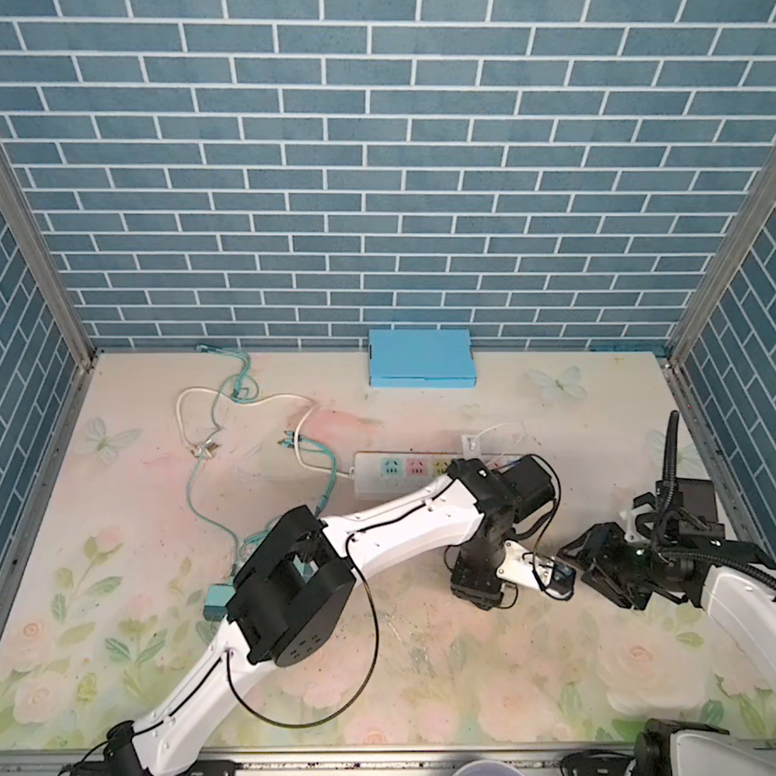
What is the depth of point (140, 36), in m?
0.84
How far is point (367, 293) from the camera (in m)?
1.18
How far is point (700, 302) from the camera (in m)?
1.18
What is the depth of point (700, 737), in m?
0.63
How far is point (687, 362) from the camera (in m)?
1.27
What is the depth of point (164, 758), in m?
0.63
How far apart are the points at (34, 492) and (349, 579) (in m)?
0.78
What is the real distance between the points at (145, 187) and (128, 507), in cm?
52.3
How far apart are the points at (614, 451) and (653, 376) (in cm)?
22.8
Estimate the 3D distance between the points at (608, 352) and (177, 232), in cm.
87.4
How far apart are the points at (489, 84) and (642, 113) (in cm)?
23.7
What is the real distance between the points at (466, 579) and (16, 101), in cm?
92.1
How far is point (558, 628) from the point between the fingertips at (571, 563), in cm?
9.9
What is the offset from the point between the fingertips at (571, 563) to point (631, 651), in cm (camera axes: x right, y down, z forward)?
8.3, 12.2, -0.4
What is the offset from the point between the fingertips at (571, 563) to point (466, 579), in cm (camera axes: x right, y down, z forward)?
-15.9, 0.4, -6.8
